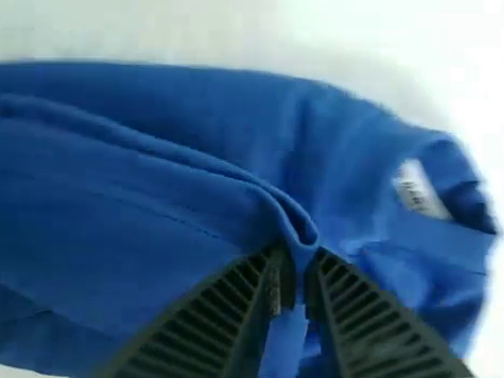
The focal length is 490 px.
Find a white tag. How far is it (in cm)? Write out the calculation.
Location: (420, 197)
Edges: (405, 203), (433, 187)
Span in pixels = √((433 − 405)² + (203 − 187)²) = 32 px
Real span ≈ 1.1 cm
Depth = focal length × real span / span in pixels = 490 × 1.1 / 32 = 16.8 cm
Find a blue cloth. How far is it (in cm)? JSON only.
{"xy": [263, 161], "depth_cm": 14.5}
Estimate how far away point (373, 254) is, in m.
0.156
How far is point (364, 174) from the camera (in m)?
0.142
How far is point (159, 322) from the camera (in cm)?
9.4
